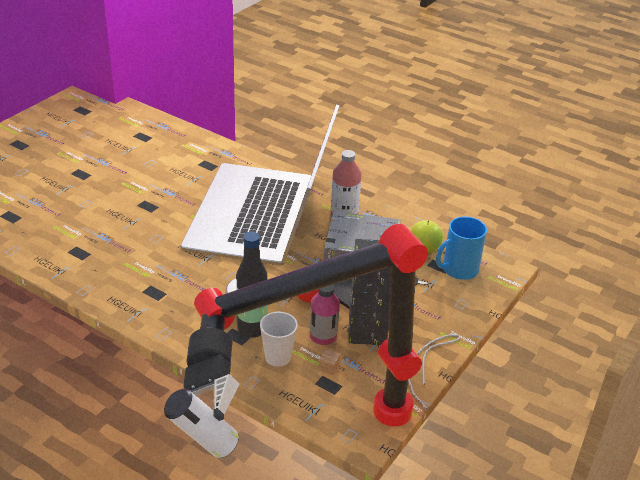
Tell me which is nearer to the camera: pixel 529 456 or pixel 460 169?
pixel 529 456

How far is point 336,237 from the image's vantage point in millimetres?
2001

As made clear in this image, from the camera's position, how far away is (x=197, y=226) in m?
2.075

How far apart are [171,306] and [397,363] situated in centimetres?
54.7

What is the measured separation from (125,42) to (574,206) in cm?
199.5

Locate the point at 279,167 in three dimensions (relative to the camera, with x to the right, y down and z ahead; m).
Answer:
(-0.101, -0.182, 2.298)

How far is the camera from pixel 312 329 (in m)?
1.800

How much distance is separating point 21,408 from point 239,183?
107.3cm

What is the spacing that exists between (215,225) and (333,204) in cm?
27.5

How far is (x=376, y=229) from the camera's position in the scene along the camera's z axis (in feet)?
6.658

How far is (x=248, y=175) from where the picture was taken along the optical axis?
2244mm

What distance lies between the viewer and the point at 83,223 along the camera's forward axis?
208.6 cm

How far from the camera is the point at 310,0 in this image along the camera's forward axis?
16.839 feet

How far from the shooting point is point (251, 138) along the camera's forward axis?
3967 millimetres

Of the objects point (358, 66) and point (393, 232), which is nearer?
point (393, 232)

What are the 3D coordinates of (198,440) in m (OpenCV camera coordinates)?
(-0.190, 0.313, 1.433)

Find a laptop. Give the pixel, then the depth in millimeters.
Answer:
[251, 209], 2132 millimeters

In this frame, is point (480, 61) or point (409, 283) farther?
point (480, 61)

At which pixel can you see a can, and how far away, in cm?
(201,423), 141.1 cm
